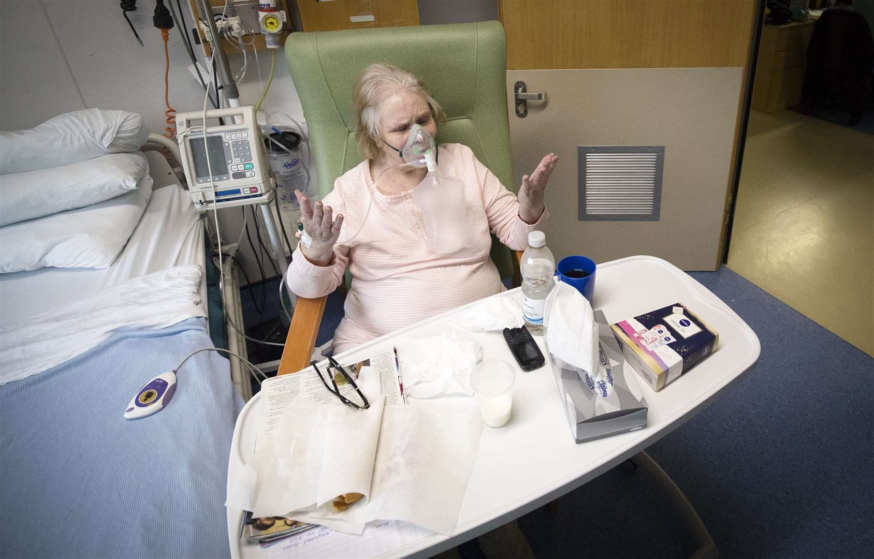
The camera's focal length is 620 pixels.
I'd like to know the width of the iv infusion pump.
around 0.20 m
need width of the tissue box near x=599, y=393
around 0.10 m
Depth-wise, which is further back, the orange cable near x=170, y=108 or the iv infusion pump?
the orange cable
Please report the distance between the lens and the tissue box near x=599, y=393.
around 0.87 m
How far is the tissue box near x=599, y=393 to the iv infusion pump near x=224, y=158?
around 1.01 m
